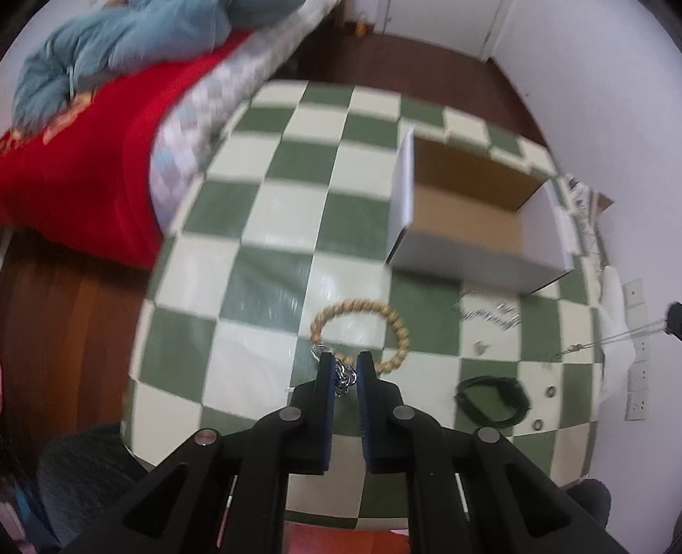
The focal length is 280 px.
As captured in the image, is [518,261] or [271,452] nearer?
[271,452]

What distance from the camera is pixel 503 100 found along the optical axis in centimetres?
126.3

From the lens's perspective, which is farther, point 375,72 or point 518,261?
point 375,72

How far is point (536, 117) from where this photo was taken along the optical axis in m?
1.070

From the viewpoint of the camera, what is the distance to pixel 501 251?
203 mm

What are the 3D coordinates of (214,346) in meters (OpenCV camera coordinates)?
(-0.114, 0.061, 0.224)

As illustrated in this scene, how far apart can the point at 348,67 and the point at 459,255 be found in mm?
1492

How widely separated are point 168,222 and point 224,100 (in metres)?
0.226

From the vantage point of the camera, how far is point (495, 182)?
0.277 m

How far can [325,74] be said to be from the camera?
1141 millimetres

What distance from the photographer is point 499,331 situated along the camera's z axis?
0.815 ft

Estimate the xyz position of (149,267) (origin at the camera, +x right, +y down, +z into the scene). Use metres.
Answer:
(-0.403, -0.023, 0.478)

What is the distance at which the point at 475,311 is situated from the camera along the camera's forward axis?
0.835 ft

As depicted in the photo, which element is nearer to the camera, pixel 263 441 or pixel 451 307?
pixel 263 441

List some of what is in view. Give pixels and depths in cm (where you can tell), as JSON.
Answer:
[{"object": "silver chain", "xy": [344, 379]}, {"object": "table", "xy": [270, 225], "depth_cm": 27.3}, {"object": "box", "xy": [471, 225], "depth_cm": 29.2}]

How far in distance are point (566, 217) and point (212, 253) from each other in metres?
0.500

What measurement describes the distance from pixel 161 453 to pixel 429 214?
0.374 meters

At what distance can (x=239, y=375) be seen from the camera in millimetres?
217
